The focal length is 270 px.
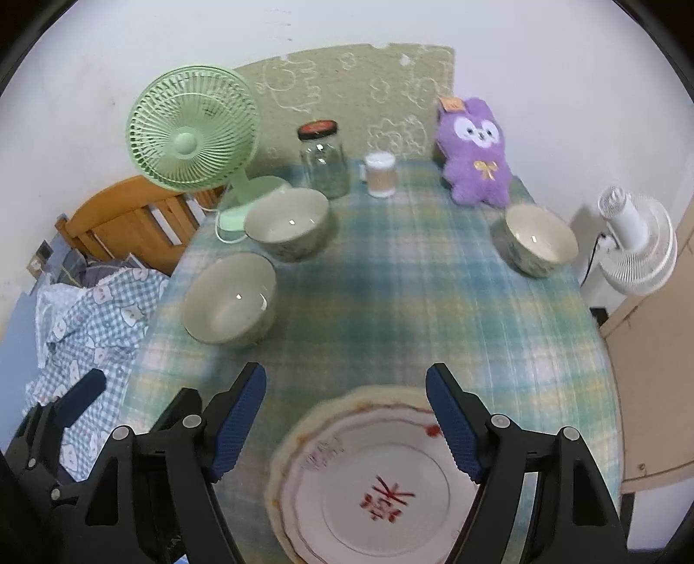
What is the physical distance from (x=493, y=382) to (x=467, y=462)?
22.9 centimetres

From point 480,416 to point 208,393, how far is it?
0.31 m

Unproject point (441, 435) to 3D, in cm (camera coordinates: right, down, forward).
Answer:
(8.1, 11.6, 19.2)

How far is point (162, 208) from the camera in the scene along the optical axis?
614 millimetres

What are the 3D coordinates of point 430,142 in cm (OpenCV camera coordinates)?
(17.9, -32.5, 47.6)

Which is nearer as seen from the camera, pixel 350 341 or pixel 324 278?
pixel 350 341

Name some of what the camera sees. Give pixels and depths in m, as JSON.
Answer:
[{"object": "desk", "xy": [412, 304], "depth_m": 0.325}, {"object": "stacked plates", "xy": [382, 486], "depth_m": 0.191}]

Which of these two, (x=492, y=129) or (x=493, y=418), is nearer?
(x=493, y=418)

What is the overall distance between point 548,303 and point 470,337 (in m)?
0.14

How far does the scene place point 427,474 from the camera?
0.628ft

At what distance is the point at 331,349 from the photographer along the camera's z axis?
30.4cm

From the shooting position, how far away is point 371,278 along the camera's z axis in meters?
0.36

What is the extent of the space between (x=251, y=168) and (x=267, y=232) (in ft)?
0.96

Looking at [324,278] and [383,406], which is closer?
[383,406]

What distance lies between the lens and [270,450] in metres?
0.24

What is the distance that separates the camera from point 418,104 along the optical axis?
409 mm

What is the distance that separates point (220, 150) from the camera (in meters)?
0.30

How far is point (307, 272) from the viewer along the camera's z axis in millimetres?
376
